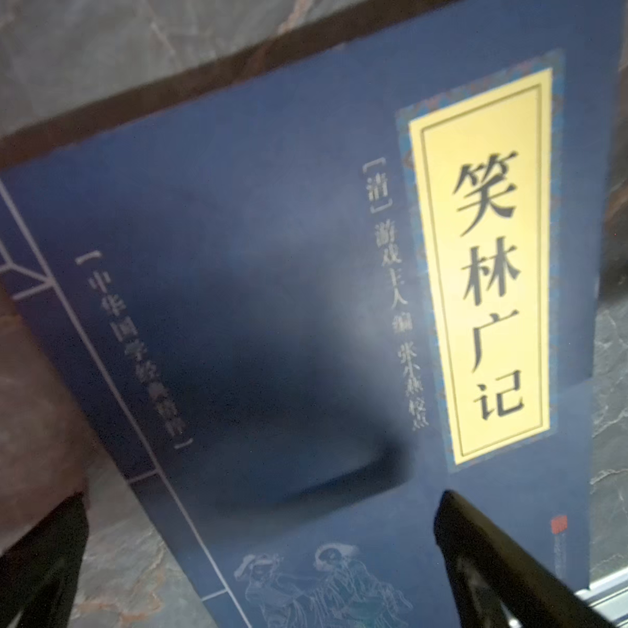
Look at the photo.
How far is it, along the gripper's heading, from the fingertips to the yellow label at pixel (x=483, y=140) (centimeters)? 2.1 centimeters
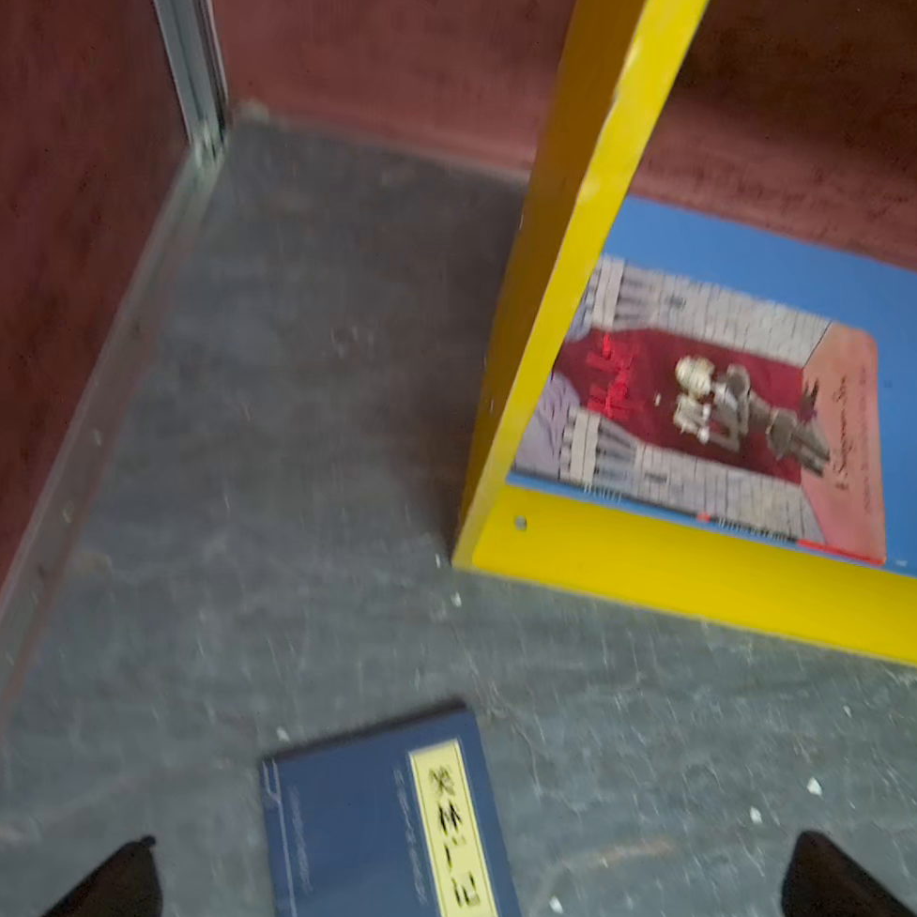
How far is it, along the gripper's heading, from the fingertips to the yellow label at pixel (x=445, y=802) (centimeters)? 20.3 centimeters
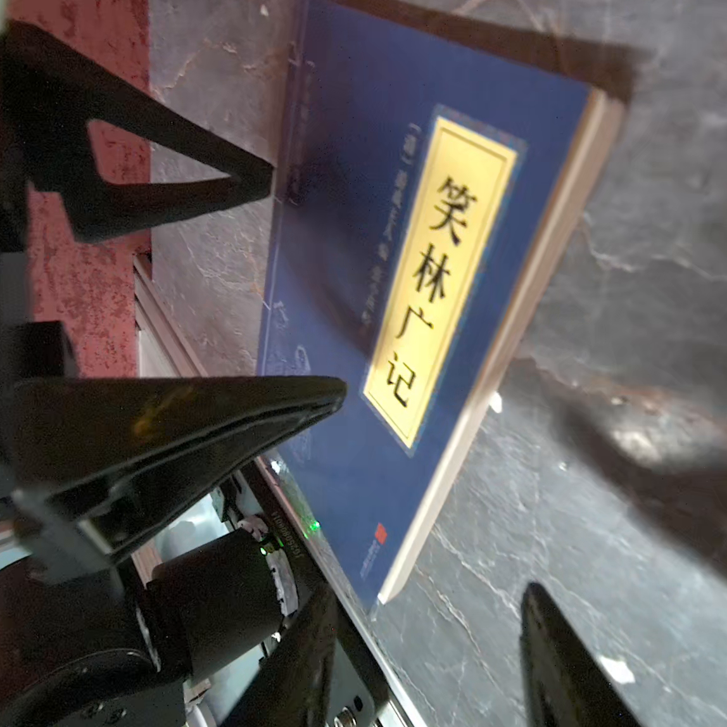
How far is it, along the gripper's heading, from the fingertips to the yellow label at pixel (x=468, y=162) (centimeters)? 6.3 centimeters
